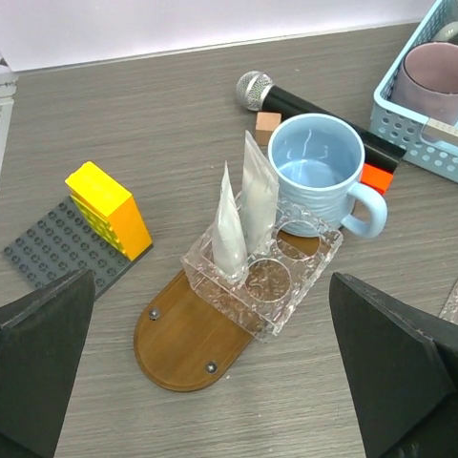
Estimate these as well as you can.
(1) checking depth order, the wooden tray at column 180, row 344 or the light blue mug at column 316, row 171 nearer the camera?
Solution: wooden tray
(2) Give your best guess for how wide the wooden tray at column 180, row 344 is. Give it in m. Roughly is fine. Number only.
Solution: 0.10
(3) camera to the grey baseplate at column 42, row 252 distance pls
Give it in m. Roughly is fine. Number only.
Solution: 0.47
